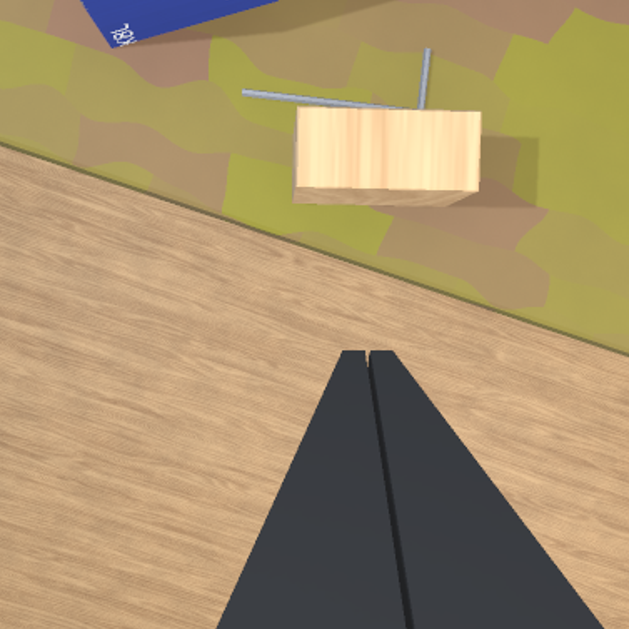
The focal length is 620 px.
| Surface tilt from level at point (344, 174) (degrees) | 0 |
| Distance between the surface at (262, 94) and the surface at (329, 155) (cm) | 6.6 |
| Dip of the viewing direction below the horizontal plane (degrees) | 85 |
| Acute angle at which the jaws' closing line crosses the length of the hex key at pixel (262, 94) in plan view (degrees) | 6 |
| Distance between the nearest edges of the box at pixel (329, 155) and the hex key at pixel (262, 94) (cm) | 1.0 |
